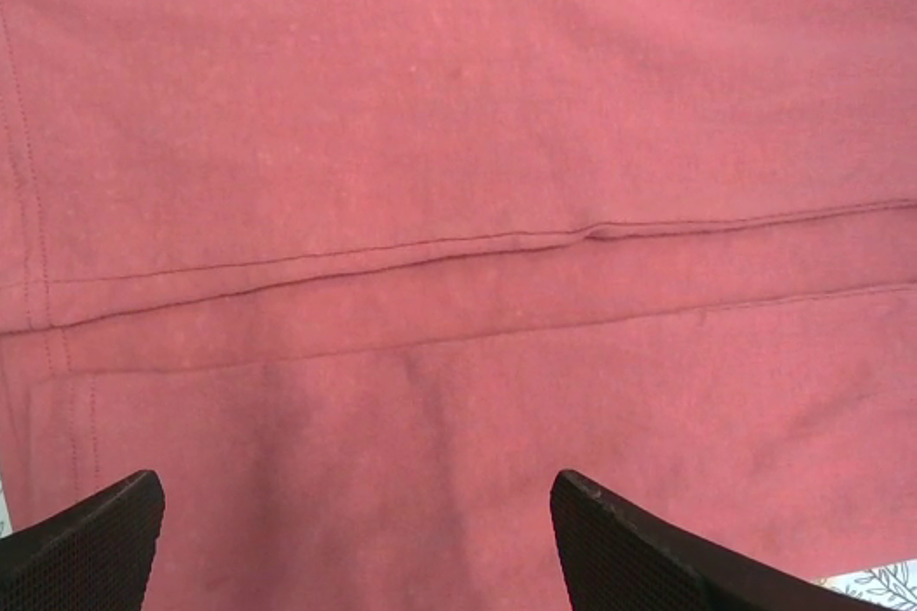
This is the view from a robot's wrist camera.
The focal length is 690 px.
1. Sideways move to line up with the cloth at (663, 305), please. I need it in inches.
right 4.1in
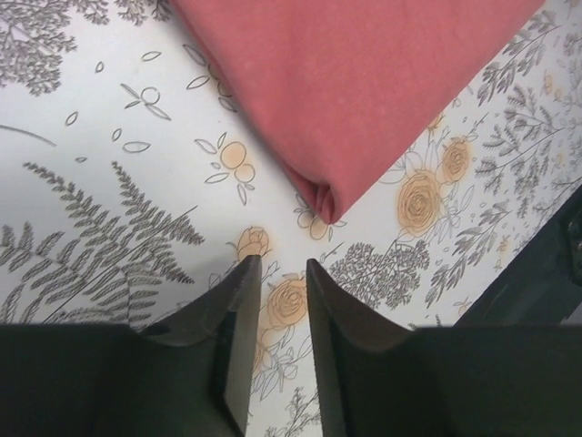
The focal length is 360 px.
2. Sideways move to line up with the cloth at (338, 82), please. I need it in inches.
right 1.0in
